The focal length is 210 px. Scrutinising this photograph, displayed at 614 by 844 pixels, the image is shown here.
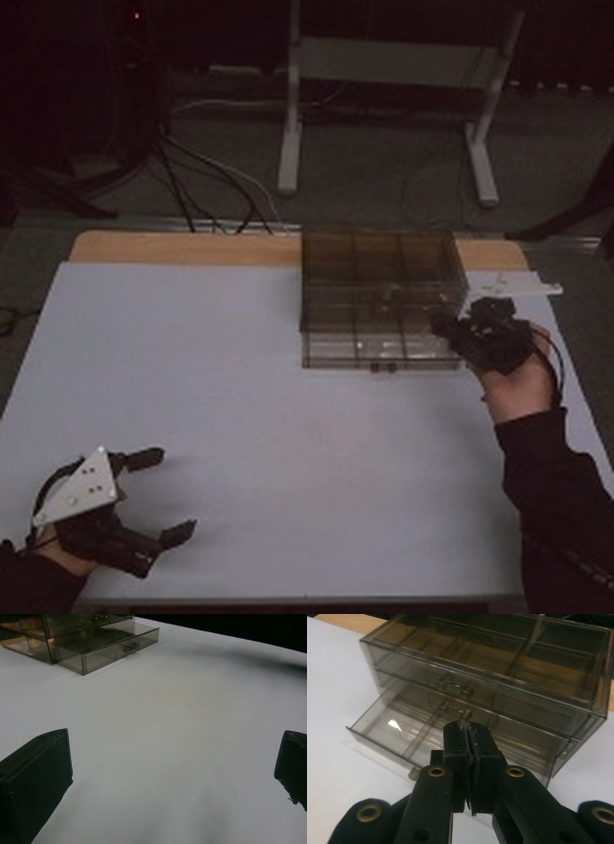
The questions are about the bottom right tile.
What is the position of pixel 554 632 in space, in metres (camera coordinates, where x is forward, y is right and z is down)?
(0.254, 0.110, -0.113)

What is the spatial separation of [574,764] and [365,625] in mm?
494

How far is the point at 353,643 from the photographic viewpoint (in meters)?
0.392

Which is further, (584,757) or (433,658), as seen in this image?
(584,757)

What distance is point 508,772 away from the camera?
0.072 meters

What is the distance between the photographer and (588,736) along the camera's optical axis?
6.82 inches

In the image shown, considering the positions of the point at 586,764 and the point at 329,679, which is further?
the point at 329,679

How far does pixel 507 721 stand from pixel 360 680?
0.254 metres

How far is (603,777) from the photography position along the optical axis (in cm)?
24.3

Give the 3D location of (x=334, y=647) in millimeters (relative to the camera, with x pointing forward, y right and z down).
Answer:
(384, -246, -158)

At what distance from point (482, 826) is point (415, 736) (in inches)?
5.17

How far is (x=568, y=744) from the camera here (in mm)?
190

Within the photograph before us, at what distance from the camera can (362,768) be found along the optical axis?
23.8 cm

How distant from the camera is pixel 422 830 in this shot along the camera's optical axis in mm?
48

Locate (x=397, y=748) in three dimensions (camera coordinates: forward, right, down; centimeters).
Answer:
(25.4, -7.8, 2.5)

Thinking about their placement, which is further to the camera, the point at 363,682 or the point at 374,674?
the point at 363,682

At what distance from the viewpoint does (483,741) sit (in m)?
0.088

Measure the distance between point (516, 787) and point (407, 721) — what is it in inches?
9.14

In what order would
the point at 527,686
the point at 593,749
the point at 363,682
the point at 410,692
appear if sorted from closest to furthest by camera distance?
the point at 527,686 < the point at 410,692 < the point at 593,749 < the point at 363,682

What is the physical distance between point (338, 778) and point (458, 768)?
8.29 inches

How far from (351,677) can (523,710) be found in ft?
0.940

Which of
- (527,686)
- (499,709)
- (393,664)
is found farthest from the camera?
(393,664)

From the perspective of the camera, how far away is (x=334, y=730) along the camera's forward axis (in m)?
0.269
